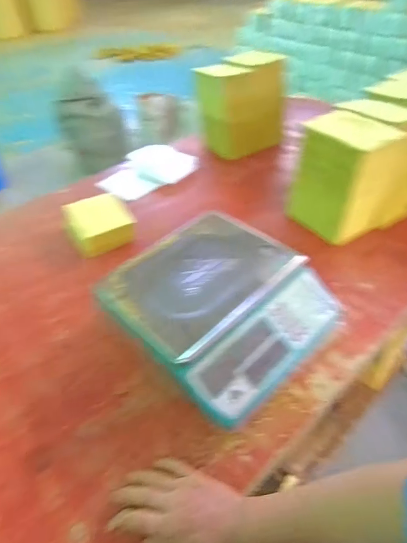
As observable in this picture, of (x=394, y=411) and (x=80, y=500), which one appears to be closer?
(x=80, y=500)

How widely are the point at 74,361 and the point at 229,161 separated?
760mm

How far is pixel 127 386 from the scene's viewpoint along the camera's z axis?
58.7 cm

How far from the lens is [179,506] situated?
1.383ft

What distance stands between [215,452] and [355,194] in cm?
55.3

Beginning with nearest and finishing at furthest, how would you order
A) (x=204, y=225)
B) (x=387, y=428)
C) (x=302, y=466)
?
1. (x=204, y=225)
2. (x=302, y=466)
3. (x=387, y=428)

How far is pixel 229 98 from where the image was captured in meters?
1.012

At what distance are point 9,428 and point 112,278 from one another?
10.74 inches

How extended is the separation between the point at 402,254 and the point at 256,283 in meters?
0.364

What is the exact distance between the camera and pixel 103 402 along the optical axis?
567mm

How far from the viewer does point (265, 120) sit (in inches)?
41.36

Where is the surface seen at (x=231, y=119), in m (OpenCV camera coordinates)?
(0.080, -0.434, 1.040)

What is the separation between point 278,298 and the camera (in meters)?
0.592

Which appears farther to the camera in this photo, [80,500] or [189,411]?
[189,411]

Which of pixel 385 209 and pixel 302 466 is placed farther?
pixel 302 466

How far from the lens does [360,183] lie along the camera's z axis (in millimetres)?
724

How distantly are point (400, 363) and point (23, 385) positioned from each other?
109.8 centimetres

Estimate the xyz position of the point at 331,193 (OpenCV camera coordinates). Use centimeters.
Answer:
(27.0, -16.5, 76.8)

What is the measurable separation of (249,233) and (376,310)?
0.889 ft

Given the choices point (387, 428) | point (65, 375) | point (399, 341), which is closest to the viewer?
point (65, 375)

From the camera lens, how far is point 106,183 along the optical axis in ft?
3.401

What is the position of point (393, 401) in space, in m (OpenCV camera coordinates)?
(0.727, 0.499, 1.390)

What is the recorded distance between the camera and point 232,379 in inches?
20.44
